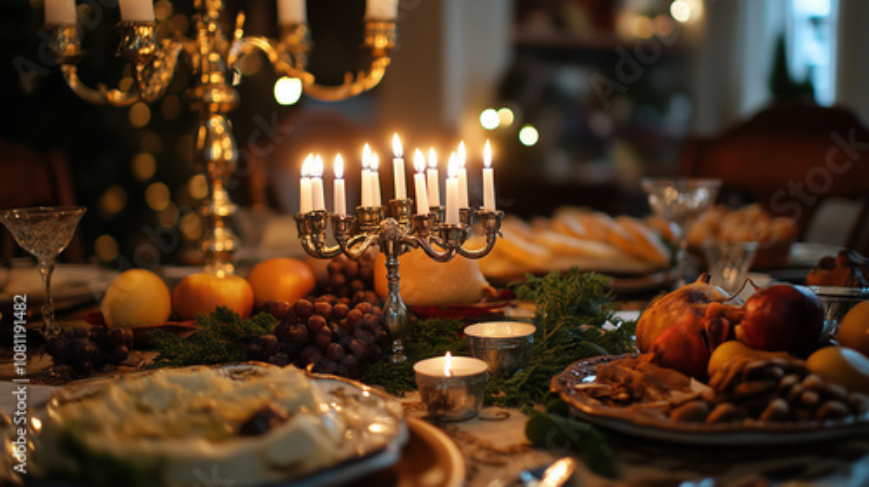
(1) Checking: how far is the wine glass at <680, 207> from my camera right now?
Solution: 150.0 cm
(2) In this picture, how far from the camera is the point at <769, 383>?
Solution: 89.7 cm
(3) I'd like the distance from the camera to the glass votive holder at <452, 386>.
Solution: 97.4 cm
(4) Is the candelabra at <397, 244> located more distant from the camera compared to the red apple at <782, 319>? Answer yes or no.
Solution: yes
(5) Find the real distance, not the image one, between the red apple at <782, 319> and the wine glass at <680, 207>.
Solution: 56.1 cm
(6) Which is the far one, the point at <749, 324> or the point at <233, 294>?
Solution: the point at <233, 294>
